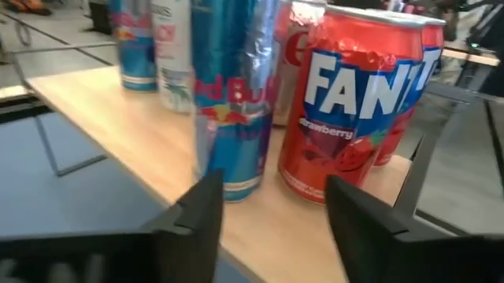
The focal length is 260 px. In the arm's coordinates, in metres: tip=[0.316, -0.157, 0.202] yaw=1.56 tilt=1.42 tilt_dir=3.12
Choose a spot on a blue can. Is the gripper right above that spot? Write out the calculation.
Blue can: pixel (130, 11)
Going straight down, the gripper lands at: (264, 275)
Offset right in the image ≈ -0.143 m
Offset up in the image ≈ 0.205 m
Image right, in the arm's axes = (cos(yaw), sin(yaw)) = (cos(1.56), sin(1.56)) = (0.011, 1.000)
Image up, in the arm's axes = (-sin(yaw), cos(yaw)) = (-1.000, 0.011)
Move = offset right · image right + offset up · image up = -0.143 · (0.011, 1.000) + 0.205 · (-1.000, 0.011) = (-0.207, -0.141) m
New position = tip + move = (0.316, -0.157) + (-0.207, -0.141) = (0.109, -0.298) m
Length of the move = √((-0.207)² + (-0.141)²) = 0.250 m
Lined up (within 0.02 m)? 0.250 ≥ 0.02, so no
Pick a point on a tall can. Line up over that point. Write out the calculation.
Tall can: pixel (357, 73)
Going straight down, the gripper lands at: (264, 275)
Offset right in the image ≈ 0.040 m
Offset up in the image ≈ 0.047 m
Image right, in the arm's axes = (cos(yaw), sin(yaw)) = (cos(1.56), sin(1.56)) = (0.011, 1.000)
Image up, in the arm's axes = (-sin(yaw), cos(yaw)) = (-1.000, 0.011)
Move = offset right · image right + offset up · image up = 0.040 · (0.011, 1.000) + 0.047 · (-1.000, 0.011) = (-0.047, 0.041) m
New position = tip + move = (0.316, -0.157) + (-0.047, 0.041) = (0.269, -0.116) m
Length of the move = √((-0.047)² + 0.041²) = 0.062 m
Lined up already (within 0.02 m)? 0.062 ≥ 0.02, so no
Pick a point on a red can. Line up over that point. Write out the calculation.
Red can: pixel (433, 40)
Going straight down, the gripper lands at: (264, 275)
Offset right in the image ≈ 0.103 m
Offset up in the image ≈ 0.092 m
Image right, in the arm's axes = (cos(yaw), sin(yaw)) = (cos(1.56), sin(1.56)) = (0.011, 1.000)
Image up, in the arm's axes = (-sin(yaw), cos(yaw)) = (-1.000, 0.011)
Move = offset right · image right + offset up · image up = 0.103 · (0.011, 1.000) + 0.092 · (-1.000, 0.011) = (-0.091, 0.104) m
New position = tip + move = (0.316, -0.157) + (-0.091, 0.104) = (0.225, -0.053) m
Length of the move = √((-0.091)² + 0.104²) = 0.138 m
Lined up already (within 0.02 m)? 0.138 ≥ 0.02, so no
